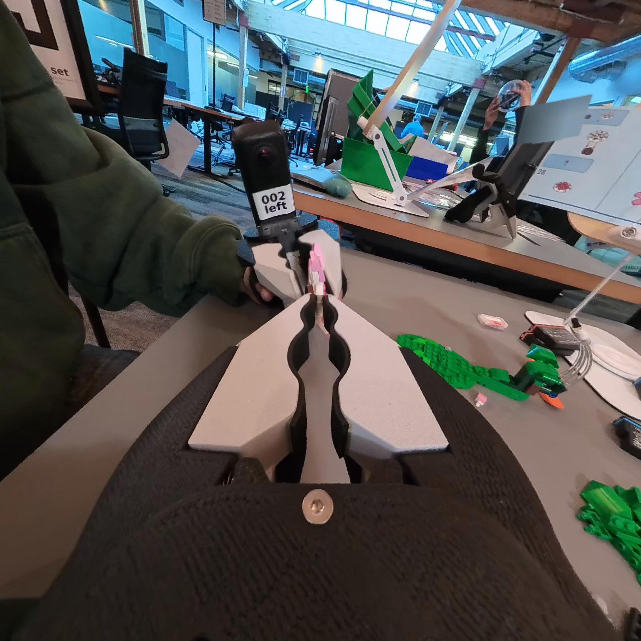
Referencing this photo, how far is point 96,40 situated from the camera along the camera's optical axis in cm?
397.1

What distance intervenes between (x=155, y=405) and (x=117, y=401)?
0.086 feet

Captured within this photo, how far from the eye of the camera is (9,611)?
11.2 cm

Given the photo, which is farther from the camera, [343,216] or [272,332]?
[343,216]

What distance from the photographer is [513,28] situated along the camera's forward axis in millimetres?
4899

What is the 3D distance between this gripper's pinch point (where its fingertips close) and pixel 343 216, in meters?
0.420

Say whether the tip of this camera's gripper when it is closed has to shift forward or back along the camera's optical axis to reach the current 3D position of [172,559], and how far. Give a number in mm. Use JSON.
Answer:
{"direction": "back", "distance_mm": 109}

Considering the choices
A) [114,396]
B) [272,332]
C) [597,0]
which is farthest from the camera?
[597,0]

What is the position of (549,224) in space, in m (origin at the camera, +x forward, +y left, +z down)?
(2.443, -2.082, -0.875)

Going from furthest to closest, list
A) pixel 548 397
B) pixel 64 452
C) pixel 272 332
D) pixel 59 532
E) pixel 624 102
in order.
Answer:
pixel 624 102, pixel 548 397, pixel 64 452, pixel 59 532, pixel 272 332

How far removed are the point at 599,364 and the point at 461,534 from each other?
500 millimetres

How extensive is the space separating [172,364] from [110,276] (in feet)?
0.571

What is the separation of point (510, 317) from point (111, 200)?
1.904ft

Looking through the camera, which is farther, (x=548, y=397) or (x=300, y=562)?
(x=548, y=397)

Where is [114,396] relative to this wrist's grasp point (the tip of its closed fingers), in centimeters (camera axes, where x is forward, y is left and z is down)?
(4.3, 15.0, 6.9)

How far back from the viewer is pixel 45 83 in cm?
24.3

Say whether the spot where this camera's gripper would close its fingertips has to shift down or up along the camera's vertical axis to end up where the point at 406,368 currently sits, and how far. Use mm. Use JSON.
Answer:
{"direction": "down", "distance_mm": 29}

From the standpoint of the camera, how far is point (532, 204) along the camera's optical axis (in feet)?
8.414

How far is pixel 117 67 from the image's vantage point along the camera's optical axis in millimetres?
2016

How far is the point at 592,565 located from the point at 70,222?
19.94 inches

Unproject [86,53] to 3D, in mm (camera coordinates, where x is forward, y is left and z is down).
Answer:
(516, 450, -513)

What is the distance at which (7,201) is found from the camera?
19.5cm

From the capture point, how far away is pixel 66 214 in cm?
26.5

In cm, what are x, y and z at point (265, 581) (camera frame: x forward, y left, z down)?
(4.1, 0.8, 4.0)

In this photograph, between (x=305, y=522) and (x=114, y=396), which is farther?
(x=114, y=396)

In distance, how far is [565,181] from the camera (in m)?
0.374

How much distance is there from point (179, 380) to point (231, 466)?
0.184 m
